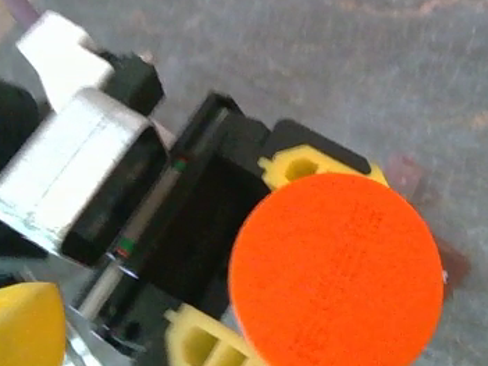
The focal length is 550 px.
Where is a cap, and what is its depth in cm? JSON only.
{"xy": [337, 284], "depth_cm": 12.4}
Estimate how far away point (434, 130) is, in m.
0.434
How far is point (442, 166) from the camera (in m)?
0.422
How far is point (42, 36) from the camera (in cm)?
16.4
